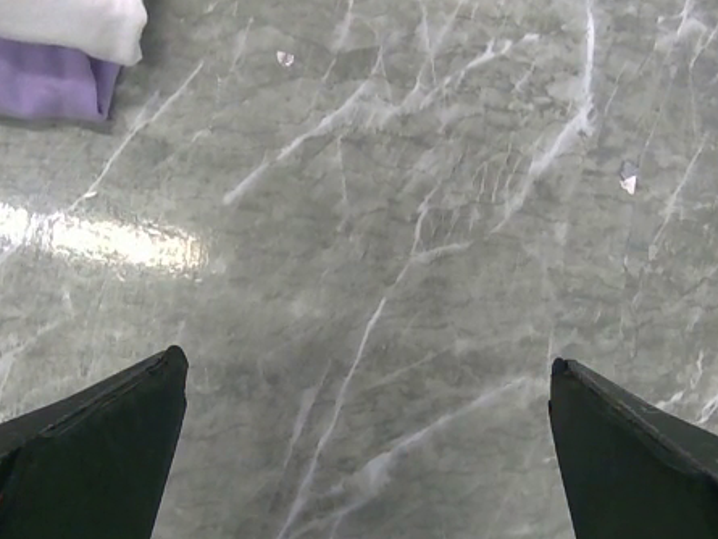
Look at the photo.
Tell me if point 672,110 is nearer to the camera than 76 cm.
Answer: yep
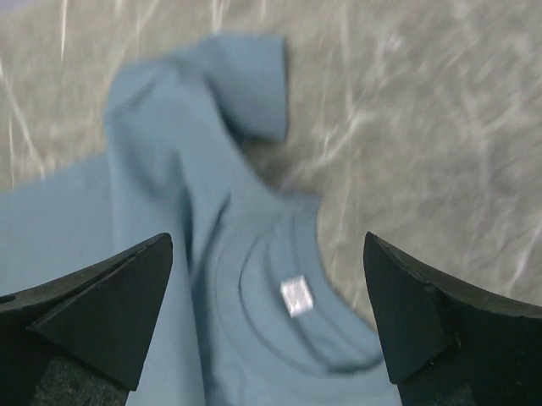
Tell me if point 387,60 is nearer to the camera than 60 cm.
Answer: yep
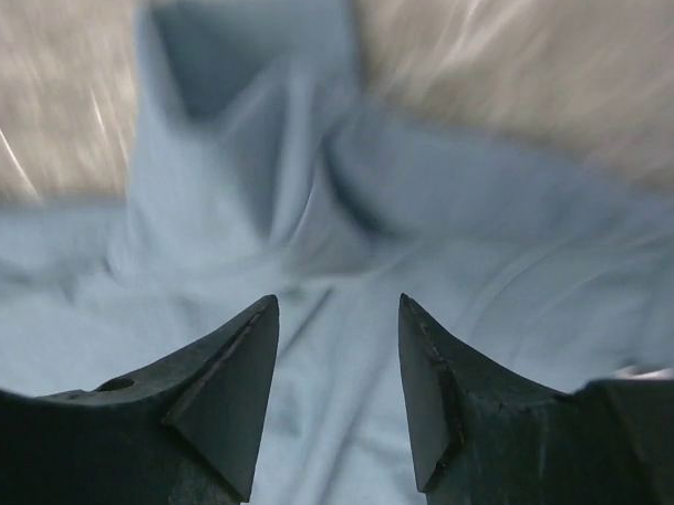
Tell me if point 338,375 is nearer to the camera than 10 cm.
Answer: nope
